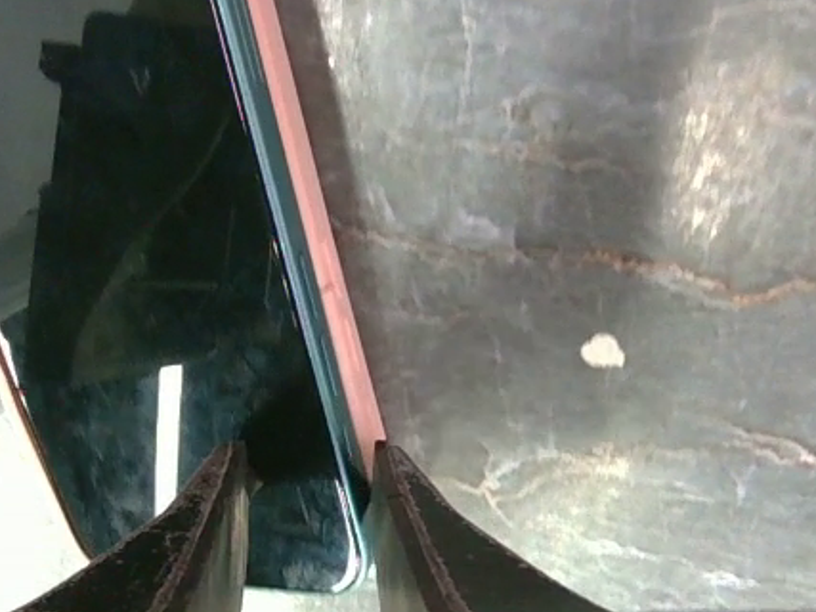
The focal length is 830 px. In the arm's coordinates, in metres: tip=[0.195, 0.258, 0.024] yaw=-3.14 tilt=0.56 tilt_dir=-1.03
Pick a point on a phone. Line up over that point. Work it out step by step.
Phone: at (64, 31)
Going straight down, the gripper lands at: (315, 456)
Gap right in the picture ≈ -0.041 m
Gap up in the picture ≈ 0.073 m
Picture right, in the arm's axes = (cos(yaw), sin(yaw)) = (cos(-3.14), sin(-3.14)) = (-1.000, -0.002)
Picture up, in the arm's axes = (-sin(yaw), cos(yaw)) = (0.002, -1.000)
Move = gap right × picture right + gap up × picture up = -0.041 × (-1.000, -0.002) + 0.073 × (0.002, -1.000) = (0.041, -0.073) m
Goal = tip + move = (0.195, 0.258) + (0.041, -0.073) = (0.236, 0.185) m
Length of the move = √(0.041² + (-0.073)²) = 0.084 m
Lined up before the move (within 0.02 m)? 0.084 ≥ 0.02, so no
